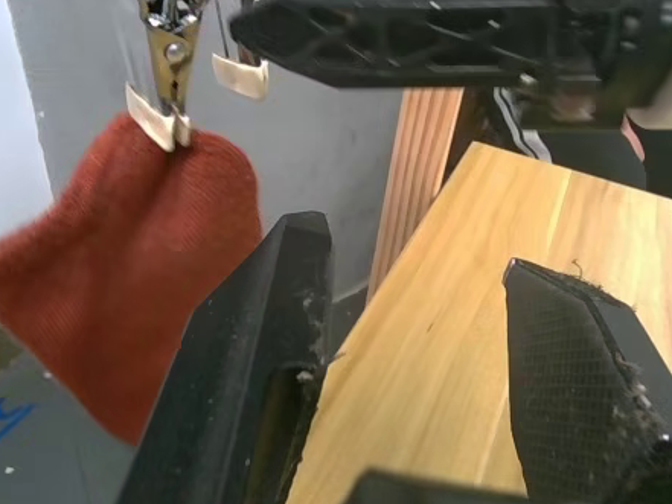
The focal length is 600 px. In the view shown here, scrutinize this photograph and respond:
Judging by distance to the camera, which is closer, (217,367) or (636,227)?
(217,367)

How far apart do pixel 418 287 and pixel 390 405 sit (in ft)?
0.332

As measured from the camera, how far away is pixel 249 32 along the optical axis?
0.133 m

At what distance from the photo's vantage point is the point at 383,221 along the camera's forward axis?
2.202ft

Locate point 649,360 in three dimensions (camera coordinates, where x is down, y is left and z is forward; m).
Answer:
(0.013, -0.037, 0.069)

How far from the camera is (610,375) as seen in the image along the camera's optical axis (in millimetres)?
67

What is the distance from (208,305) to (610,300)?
5.2cm

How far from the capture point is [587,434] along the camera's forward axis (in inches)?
2.73

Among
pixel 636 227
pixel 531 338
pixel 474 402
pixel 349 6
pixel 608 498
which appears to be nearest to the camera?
pixel 608 498

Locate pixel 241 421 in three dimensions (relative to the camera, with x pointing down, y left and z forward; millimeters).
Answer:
(16, 9, 59)

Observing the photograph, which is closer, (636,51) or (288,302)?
(288,302)

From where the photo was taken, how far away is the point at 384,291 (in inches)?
16.00

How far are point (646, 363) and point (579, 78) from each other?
0.268 ft

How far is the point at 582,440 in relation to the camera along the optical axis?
0.229 feet

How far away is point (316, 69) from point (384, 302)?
0.902ft

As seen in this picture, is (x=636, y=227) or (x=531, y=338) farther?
(x=636, y=227)

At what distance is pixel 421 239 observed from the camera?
1.492 ft

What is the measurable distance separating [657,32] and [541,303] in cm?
7.4

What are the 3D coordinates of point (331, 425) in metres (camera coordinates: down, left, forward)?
(0.090, 0.002, 0.317)

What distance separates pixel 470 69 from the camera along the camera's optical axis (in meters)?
0.128

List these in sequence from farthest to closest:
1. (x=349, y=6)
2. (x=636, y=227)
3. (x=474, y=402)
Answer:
(x=636, y=227) > (x=474, y=402) > (x=349, y=6)

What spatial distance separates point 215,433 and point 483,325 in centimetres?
32.6

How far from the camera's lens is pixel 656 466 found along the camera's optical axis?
0.197ft
